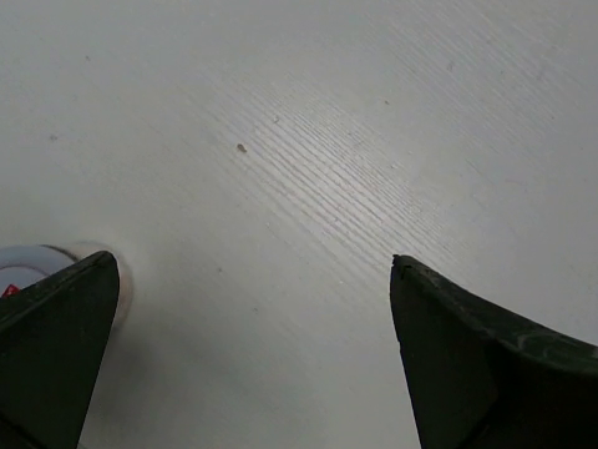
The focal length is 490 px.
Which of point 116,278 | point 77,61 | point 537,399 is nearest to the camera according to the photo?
point 537,399

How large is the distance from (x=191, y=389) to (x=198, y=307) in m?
0.051

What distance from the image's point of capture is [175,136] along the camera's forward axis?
1.015 ft

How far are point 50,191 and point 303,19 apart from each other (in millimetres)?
199

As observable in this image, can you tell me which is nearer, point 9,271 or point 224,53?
point 9,271

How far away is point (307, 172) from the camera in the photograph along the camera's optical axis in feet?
1.050

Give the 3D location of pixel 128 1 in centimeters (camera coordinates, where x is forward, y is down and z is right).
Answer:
(30.8, -14.6, -11.1)

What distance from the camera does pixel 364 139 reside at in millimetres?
326

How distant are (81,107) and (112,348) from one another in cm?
15.4

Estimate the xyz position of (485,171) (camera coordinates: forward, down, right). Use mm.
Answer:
(336, -36, 125)

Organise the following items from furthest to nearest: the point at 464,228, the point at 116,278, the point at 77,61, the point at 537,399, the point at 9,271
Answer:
the point at 464,228 > the point at 77,61 > the point at 9,271 > the point at 116,278 > the point at 537,399

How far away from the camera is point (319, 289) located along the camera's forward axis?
1.045ft

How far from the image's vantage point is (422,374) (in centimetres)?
11.9

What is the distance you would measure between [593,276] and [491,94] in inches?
5.59

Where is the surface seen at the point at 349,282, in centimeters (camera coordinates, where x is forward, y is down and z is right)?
(32.1, 3.7, 3.2)

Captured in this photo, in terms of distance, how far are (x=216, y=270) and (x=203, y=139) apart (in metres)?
0.084

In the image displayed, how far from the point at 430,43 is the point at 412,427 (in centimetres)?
25.5

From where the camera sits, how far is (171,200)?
30.8cm

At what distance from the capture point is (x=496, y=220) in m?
0.336

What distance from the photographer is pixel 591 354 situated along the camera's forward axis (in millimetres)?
78

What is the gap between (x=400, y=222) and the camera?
327mm

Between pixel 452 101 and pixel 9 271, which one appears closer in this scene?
pixel 9 271
